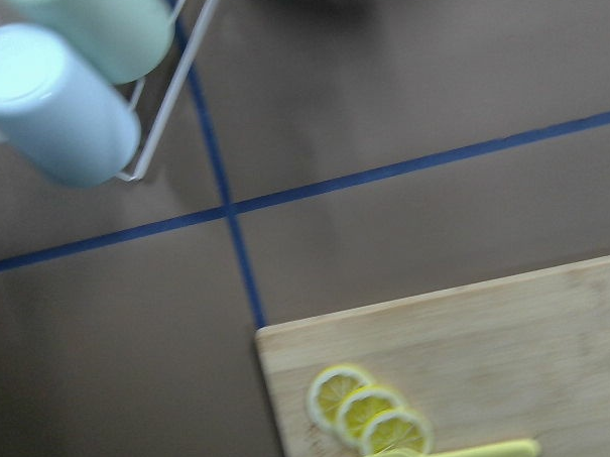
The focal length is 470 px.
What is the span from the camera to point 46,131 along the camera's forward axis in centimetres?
26.2

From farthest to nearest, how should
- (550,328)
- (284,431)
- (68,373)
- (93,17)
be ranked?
(68,373), (284,431), (550,328), (93,17)

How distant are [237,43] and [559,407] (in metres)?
0.400

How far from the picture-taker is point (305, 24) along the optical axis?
0.387 meters

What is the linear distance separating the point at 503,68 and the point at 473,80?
2.5cm

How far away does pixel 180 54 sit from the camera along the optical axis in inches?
15.53

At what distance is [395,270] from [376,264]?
0.017m

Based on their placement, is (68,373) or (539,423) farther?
(68,373)

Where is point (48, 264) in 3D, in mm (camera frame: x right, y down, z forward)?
(-229, 32, 421)

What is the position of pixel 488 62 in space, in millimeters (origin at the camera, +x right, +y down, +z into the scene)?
(148, -134, 376)

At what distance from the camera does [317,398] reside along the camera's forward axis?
0.391m

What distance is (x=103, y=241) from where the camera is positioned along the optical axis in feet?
1.363

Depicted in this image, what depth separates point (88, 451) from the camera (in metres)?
0.431

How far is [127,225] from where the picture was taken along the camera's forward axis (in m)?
0.412

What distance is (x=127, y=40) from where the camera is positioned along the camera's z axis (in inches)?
11.39

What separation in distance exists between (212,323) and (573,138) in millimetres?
338

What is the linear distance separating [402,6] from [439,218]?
0.175 m

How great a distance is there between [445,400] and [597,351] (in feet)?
0.418

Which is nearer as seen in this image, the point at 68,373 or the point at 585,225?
the point at 585,225

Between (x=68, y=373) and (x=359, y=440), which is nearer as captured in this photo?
(x=359, y=440)

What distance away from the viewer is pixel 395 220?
39.2cm

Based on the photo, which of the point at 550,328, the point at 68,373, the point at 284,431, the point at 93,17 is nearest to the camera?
the point at 93,17

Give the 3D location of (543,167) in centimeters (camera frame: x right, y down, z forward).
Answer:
(19.4, -4.9, 37.9)
